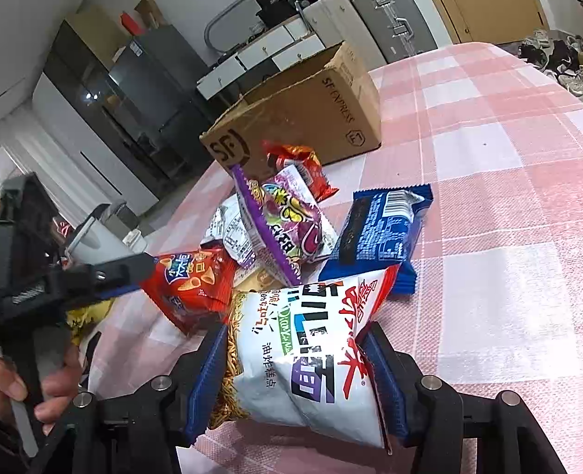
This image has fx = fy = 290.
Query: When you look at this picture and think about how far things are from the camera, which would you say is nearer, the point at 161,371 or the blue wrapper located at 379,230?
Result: The blue wrapper located at 379,230 is in front.
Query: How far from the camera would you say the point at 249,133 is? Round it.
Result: 31 cm.
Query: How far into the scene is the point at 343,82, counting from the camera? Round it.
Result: The point at 343,82 sits about 23 cm away.
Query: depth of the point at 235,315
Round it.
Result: It's 11 cm away.
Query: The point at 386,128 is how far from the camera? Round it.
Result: Roughly 30 cm.
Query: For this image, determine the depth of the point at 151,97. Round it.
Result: 200 cm, roughly.
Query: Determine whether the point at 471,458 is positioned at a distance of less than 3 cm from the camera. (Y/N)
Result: N.
